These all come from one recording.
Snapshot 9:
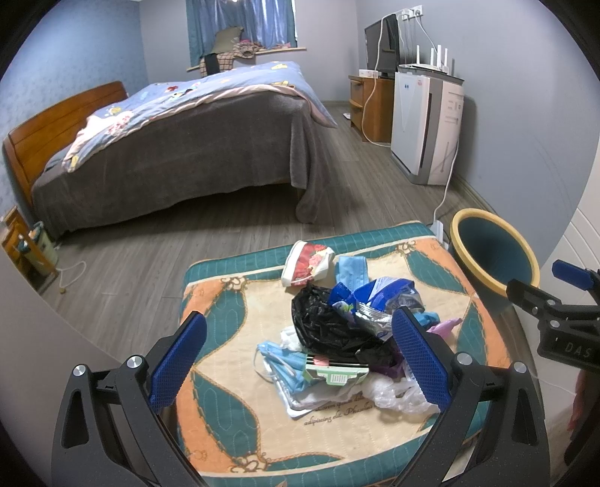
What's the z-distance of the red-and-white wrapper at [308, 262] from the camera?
38.6 cm
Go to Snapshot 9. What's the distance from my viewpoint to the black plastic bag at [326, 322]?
24.5 cm
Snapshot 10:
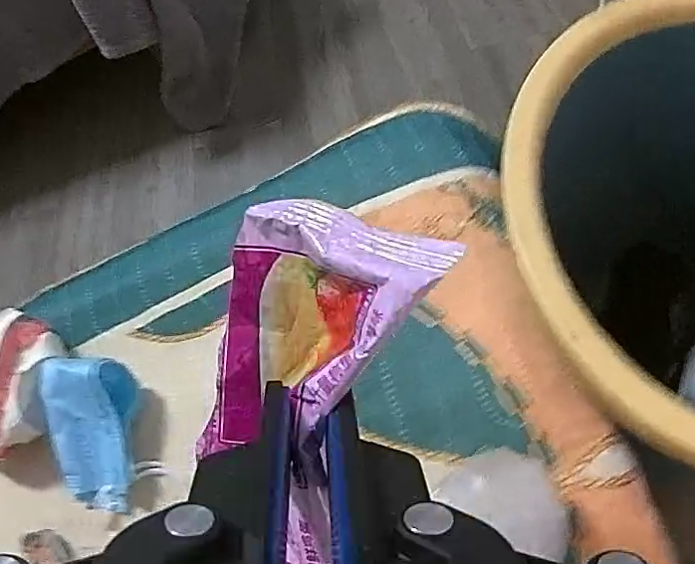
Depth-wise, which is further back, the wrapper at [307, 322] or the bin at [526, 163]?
the bin
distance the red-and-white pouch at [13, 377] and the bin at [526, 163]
29.2 cm
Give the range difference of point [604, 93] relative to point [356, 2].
-47.2 cm
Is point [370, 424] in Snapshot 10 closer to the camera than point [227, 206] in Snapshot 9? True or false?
true
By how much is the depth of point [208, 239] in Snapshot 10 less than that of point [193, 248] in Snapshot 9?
49.0 cm
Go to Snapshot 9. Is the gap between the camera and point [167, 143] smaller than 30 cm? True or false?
false
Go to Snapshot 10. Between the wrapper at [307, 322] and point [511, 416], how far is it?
15.0 cm
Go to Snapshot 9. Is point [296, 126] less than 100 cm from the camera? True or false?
true
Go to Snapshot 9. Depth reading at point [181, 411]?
23.1 cm
